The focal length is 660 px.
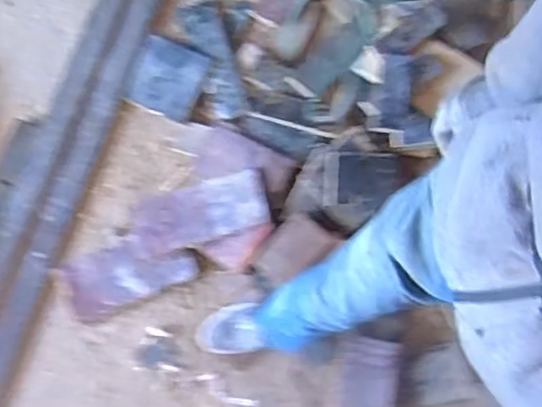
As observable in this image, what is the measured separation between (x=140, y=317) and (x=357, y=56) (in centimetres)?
79.6

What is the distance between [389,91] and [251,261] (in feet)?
1.660

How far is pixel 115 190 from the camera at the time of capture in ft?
5.255

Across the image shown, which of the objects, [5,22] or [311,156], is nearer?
[311,156]

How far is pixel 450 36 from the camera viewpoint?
157.2 cm

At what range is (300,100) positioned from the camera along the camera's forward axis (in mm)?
1569

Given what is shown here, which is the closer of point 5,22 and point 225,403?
point 225,403

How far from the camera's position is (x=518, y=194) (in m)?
0.553

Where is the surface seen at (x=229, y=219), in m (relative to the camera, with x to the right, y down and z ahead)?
(-0.095, 0.036, 1.496)

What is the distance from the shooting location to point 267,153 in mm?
1544

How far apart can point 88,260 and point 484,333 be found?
3.718 feet

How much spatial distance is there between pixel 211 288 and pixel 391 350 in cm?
42.9

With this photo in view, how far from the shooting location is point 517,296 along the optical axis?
0.550 metres

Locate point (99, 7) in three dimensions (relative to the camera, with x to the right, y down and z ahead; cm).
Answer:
(-43.8, -50.0, 168.0)

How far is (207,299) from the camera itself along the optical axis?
1.519m

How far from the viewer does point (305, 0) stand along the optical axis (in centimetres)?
158.0

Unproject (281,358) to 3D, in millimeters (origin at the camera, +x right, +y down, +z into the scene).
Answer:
(24, 350, 1479)

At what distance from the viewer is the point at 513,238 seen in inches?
21.34

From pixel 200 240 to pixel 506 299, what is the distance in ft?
3.291

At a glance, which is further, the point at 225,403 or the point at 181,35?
the point at 181,35

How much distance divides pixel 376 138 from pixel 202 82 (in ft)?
1.455
